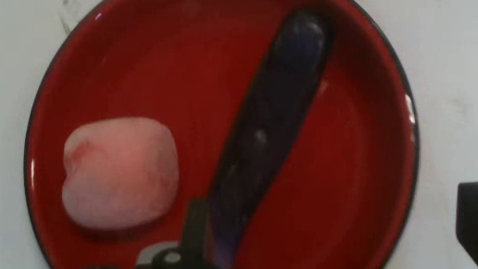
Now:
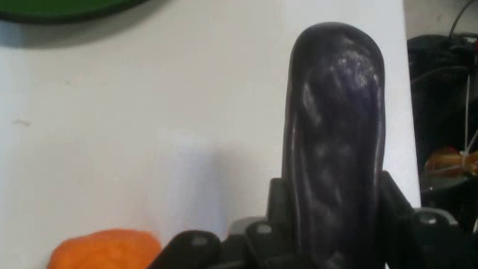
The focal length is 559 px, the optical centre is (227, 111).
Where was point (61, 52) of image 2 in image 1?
out of view
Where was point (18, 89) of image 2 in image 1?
out of view
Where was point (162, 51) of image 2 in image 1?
out of view
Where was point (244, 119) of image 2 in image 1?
out of view
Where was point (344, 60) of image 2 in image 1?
out of view
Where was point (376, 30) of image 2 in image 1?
out of view
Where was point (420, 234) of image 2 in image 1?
on the gripper
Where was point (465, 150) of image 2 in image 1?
out of view
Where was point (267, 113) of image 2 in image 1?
out of view
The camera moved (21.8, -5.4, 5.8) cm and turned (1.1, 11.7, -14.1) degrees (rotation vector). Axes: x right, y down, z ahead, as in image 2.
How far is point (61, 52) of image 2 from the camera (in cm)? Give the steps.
In image 1: out of view, so can't triangulate
Estimated depth ~ 34.0 cm
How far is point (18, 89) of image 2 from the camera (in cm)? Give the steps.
In image 1: out of view, so can't triangulate
Estimated depth ~ 33.3 cm
